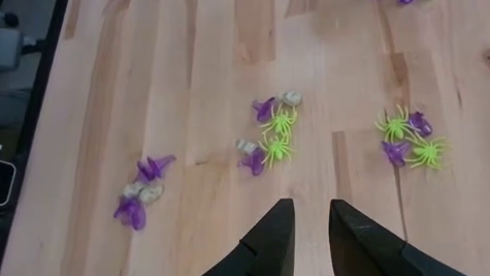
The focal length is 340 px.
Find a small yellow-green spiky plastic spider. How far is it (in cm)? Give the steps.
Pixel: (395, 126)
Edges: (383, 132), (409, 116)
Span in the image = sqrt((409 - 383)^2 + (132 - 116)^2) = 31 px
Physical span: about 2.2 cm
Depth = focal length * physical span / span in the image = 340 * 2.2 / 31 = 24.1 cm
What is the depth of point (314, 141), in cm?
27.1
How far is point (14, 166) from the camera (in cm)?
33.2
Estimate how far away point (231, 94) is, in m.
0.308
